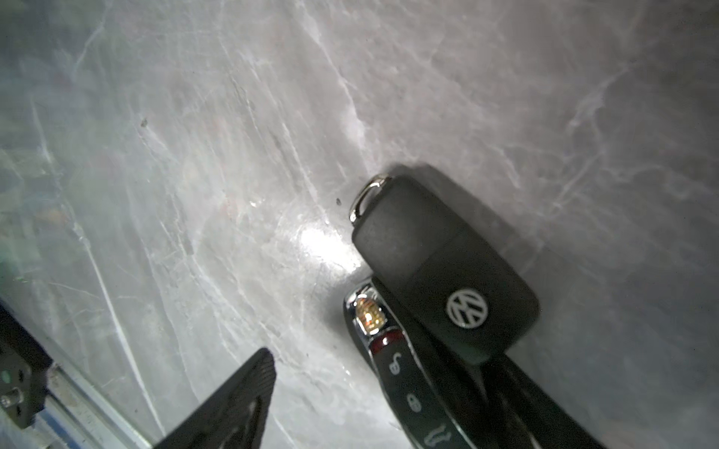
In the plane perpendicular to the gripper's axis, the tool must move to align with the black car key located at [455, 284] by 2.6 cm to the right and 3.7 cm up.
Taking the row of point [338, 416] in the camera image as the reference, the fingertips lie above it.
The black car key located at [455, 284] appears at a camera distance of 7.7 cm.
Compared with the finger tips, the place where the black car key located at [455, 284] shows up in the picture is higher.
